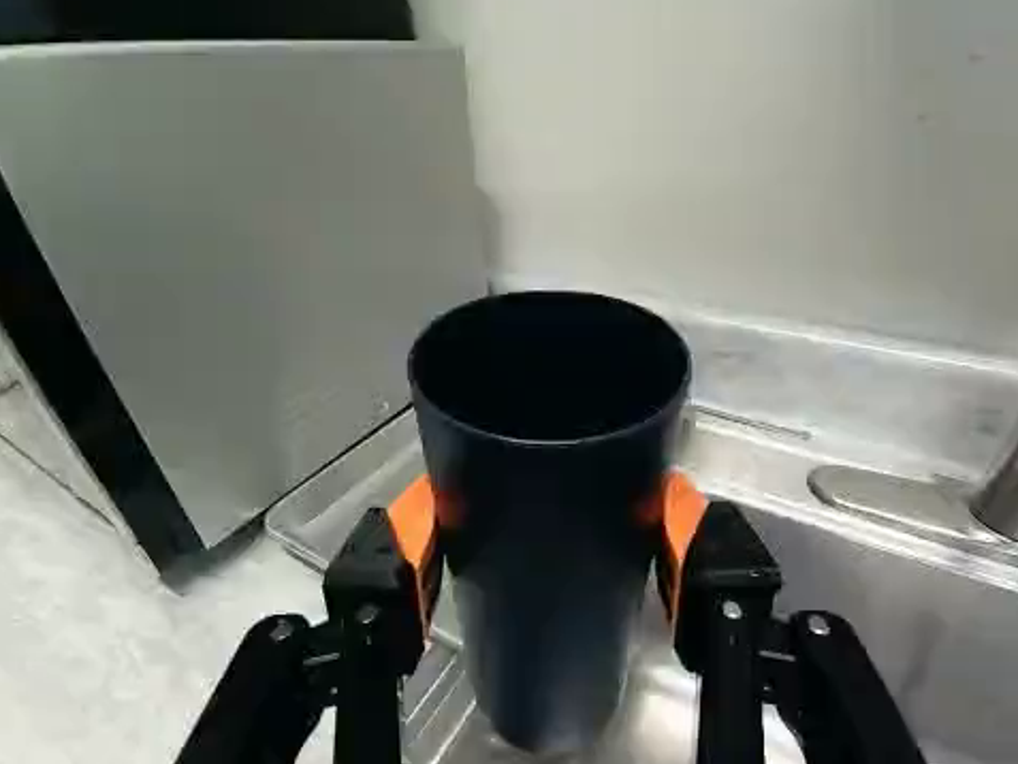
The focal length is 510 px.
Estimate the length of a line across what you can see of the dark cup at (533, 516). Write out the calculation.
True span ≈ 5.6 cm
Endpoints: (436, 496), (654, 541)
Apparent span = √((654 - 436)² + (541 - 496)²) = 223 px
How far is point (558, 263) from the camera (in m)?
0.572
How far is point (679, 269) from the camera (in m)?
0.507
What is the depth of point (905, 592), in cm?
37.1
